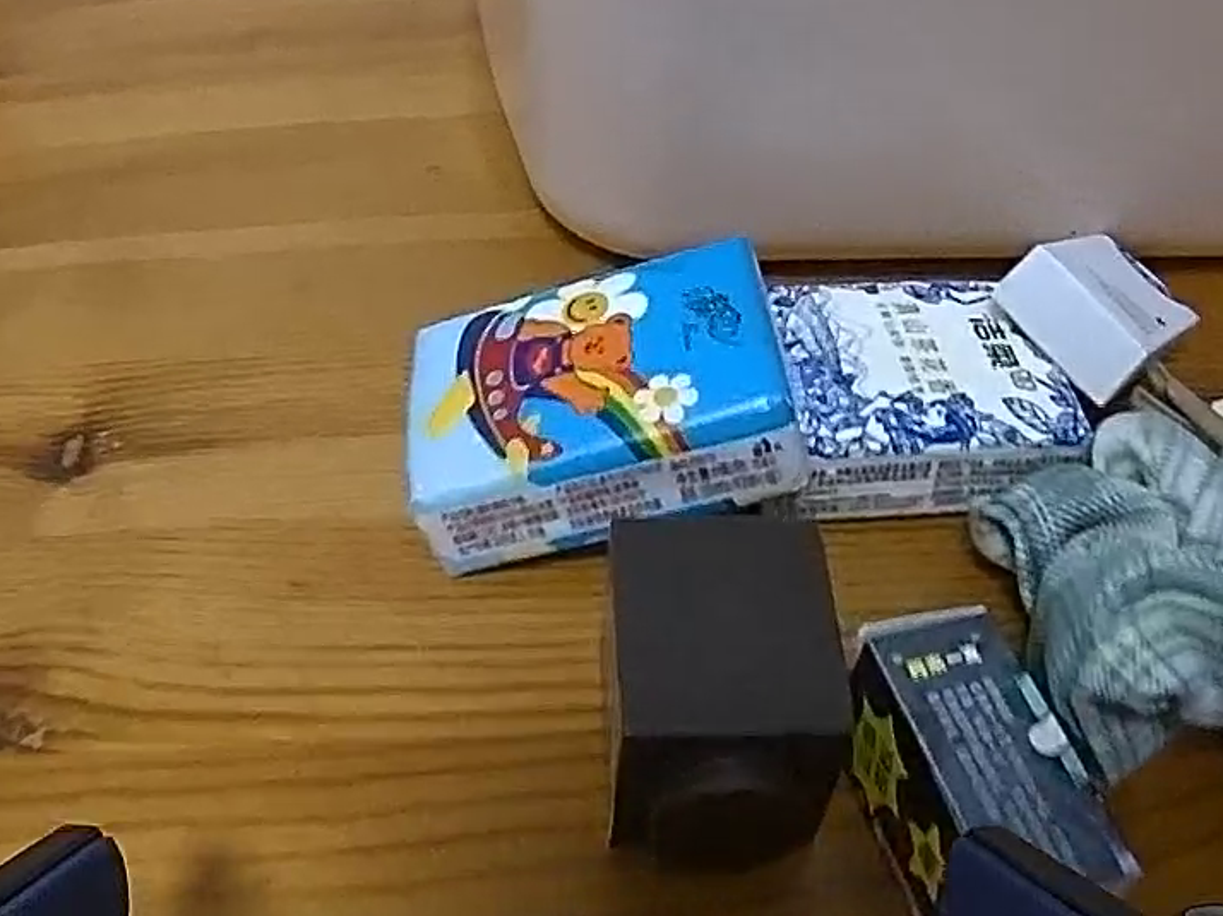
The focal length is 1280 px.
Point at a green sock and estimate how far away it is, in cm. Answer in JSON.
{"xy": [1206, 605], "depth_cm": 16.6}
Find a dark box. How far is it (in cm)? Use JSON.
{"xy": [966, 767], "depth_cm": 17.2}
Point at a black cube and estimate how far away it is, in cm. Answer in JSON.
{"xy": [718, 707], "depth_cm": 16.8}
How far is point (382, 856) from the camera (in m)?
0.187
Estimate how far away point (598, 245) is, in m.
0.278
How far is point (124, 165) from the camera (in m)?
0.315
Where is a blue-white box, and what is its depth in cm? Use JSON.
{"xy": [915, 399], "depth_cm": 22.4}
